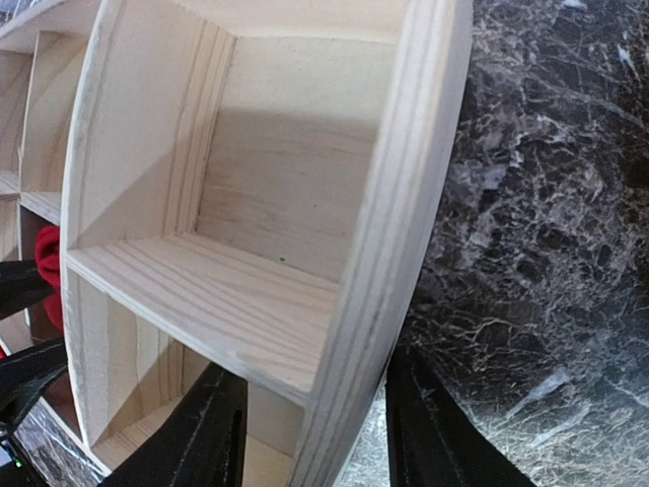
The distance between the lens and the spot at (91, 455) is 9 cm.
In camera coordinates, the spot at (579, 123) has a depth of 7 cm.
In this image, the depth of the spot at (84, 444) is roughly 9 cm.
